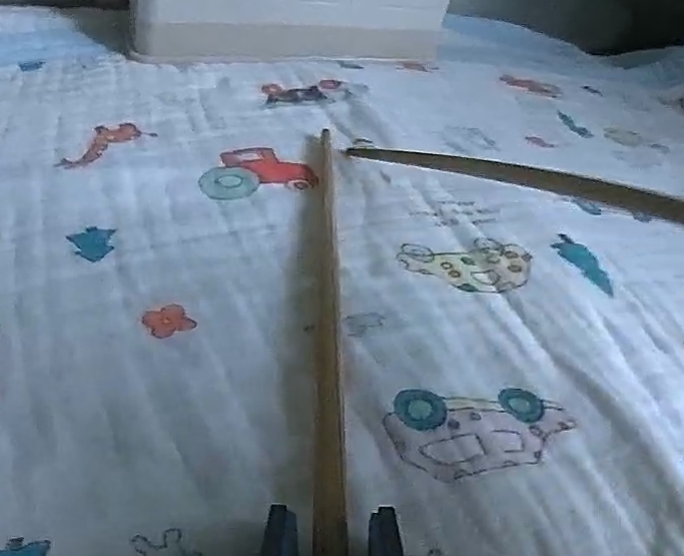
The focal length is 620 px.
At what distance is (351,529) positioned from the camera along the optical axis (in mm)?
125

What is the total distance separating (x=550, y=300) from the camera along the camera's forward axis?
199mm

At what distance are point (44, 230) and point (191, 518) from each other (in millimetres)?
114

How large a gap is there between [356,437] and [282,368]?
0.027m

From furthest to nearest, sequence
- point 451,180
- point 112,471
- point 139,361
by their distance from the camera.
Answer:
point 451,180
point 139,361
point 112,471

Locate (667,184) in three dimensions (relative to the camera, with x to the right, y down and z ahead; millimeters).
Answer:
(182, -58, 312)

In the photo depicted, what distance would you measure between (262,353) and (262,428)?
24 mm

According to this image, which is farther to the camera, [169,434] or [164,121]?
[164,121]

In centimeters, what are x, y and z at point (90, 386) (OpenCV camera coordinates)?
(-6.2, 2.5, 14.1)

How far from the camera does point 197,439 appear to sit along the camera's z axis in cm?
13.6

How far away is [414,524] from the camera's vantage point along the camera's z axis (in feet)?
0.421

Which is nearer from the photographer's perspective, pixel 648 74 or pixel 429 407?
pixel 429 407

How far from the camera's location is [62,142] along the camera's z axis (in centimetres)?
23.0

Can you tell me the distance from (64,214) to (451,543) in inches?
6.19

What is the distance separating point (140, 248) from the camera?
0.606 feet

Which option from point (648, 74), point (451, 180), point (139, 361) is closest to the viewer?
point (139, 361)

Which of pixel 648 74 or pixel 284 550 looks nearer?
pixel 284 550

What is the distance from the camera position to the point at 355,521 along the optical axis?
0.414ft

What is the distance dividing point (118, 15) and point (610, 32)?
0.447 metres

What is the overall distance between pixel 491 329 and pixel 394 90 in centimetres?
18.2

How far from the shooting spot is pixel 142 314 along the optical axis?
0.164m

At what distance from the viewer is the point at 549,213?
0.248 metres

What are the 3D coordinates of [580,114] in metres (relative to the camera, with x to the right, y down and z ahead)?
(0.150, -0.107, 0.364)
